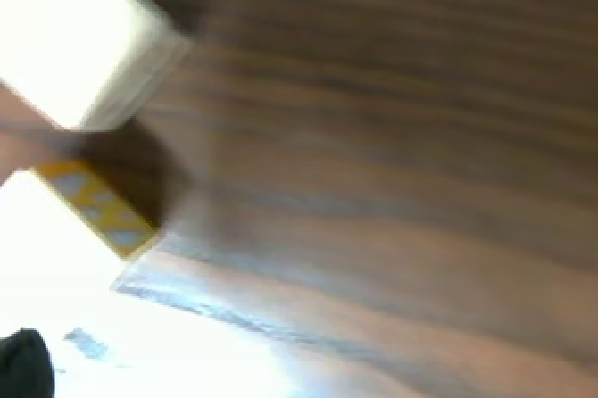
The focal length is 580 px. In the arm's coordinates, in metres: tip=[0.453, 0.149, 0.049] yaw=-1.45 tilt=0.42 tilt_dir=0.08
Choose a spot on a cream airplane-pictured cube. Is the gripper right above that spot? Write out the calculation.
Cream airplane-pictured cube: pixel (66, 33)
Spot straight below the gripper: (314, 294)
Offset right in the image ≈ -0.050 m
Offset up in the image ≈ 0.061 m
Image right, in the arm's axes = (cos(yaw), sin(yaw)) = (cos(-1.45), sin(-1.45)) = (0.121, -0.993)
Image up, in the arm's axes = (-sin(yaw), cos(yaw)) = (0.993, 0.121)
Move = offset right · image right + offset up · image up = -0.050 · (0.121, -0.993) + 0.061 · (0.993, 0.121) = (0.055, 0.057) m
Target = tip + move = (0.453, 0.149) + (0.055, 0.057) = (0.508, 0.206) m
Distance to move = √(0.055² + 0.057²) = 0.079 m
Lined up (within 0.02 m)? 0.079 ≥ 0.02, so no
